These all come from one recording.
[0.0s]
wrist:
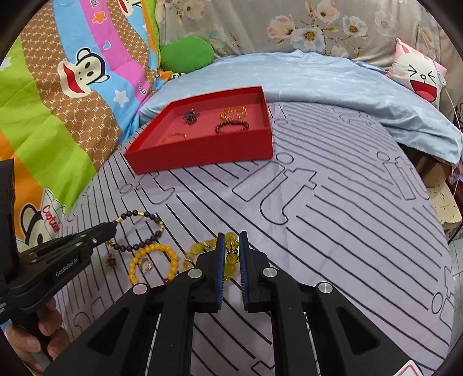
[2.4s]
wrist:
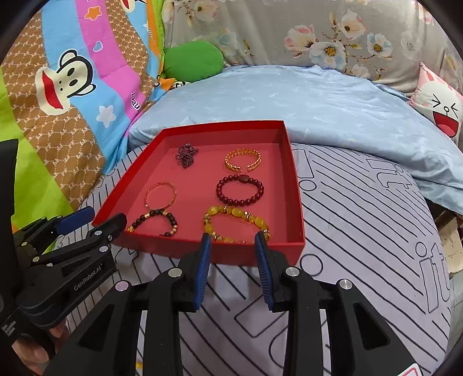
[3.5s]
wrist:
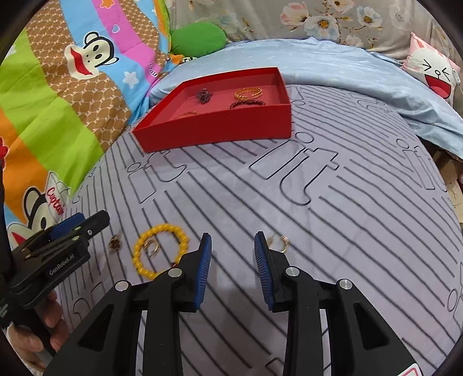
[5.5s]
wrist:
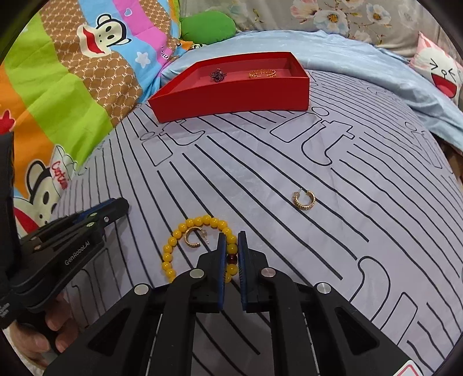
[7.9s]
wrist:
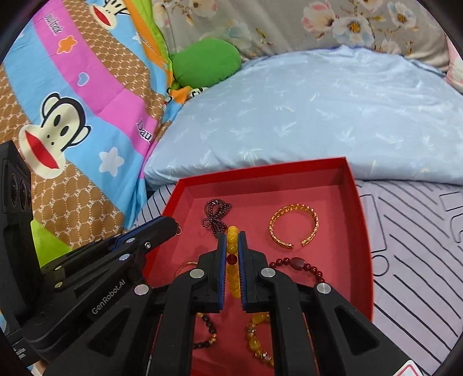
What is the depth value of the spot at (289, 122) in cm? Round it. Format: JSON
{"result_cm": 29}

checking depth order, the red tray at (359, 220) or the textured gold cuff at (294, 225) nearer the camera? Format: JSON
{"result": "red tray"}

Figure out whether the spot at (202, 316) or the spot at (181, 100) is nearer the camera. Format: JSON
{"result": "spot at (202, 316)"}

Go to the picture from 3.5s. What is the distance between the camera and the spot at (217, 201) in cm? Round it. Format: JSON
{"result_cm": 18}

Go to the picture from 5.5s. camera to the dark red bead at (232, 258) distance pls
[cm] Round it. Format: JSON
{"result_cm": 12}

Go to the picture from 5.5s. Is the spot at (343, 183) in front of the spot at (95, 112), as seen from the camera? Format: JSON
{"result": true}

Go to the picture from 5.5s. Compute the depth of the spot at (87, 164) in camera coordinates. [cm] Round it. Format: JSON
{"result_cm": 26}

